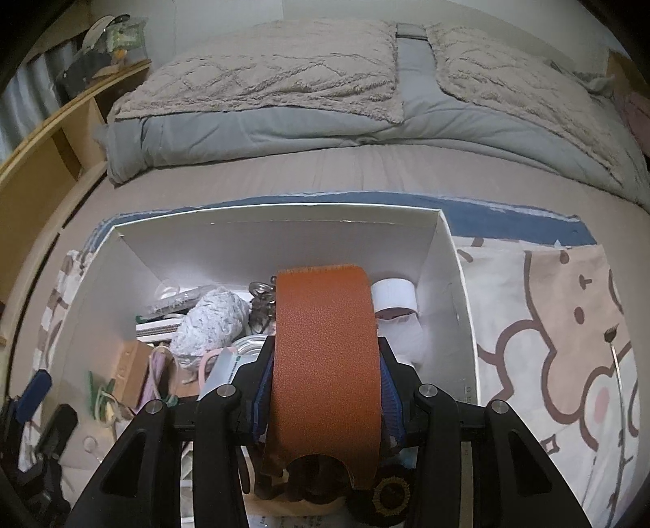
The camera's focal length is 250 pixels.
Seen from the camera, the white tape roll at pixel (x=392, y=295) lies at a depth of 0.203 m.
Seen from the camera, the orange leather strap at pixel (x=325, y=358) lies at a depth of 0.095 m.
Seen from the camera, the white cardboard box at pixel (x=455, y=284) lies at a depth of 0.125 m.
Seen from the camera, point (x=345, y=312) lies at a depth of 0.107 m.
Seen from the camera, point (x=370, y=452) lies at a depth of 0.081 m.
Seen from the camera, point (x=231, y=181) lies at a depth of 0.415 m.
